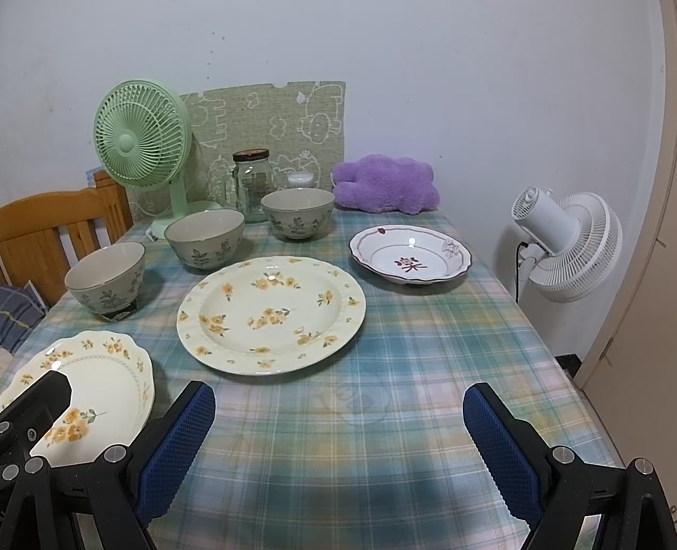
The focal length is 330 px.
Let me know the depth of point 241,366. Roughly is fine. 262 mm.
Need depth of point 118,158 from the camera. Roughly is fine. 454 mm.
In terms of depth, which comes first from the camera: point 413,130 or point 232,535? Point 232,535.
I'd like the distance from the camera to point 371,492. Roughly is fine. 194 mm.
distance from camera to point 449,452? Roughly is fine. 219 mm.
Is point 157,135 more distant from the camera than 340 mm? Answer yes or no. Yes.
Measure the straight-line distance from point 371,492 to point 118,158. Roughly is fine. 607 mm.
